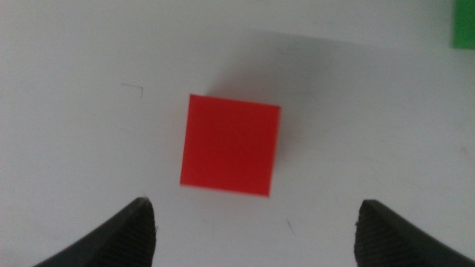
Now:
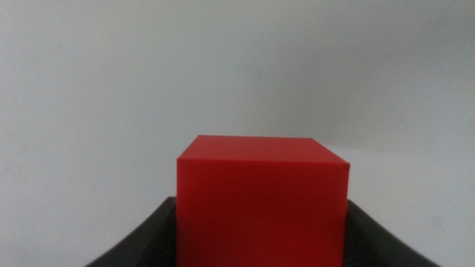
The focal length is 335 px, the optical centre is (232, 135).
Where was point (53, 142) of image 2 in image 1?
out of view
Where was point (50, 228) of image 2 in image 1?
out of view
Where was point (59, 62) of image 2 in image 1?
out of view
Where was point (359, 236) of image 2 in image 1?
on the gripper
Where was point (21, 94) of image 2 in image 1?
out of view
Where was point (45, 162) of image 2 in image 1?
out of view
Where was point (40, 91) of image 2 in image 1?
out of view
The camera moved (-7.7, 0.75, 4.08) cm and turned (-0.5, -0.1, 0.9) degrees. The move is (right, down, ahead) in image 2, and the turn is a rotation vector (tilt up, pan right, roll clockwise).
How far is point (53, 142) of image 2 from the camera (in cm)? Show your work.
In image 1: out of view, so can't triangulate
Depth by eye ≈ 19.4 cm
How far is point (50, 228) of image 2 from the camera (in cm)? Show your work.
In image 1: out of view, so can't triangulate
Depth by eye ≈ 19.7 cm
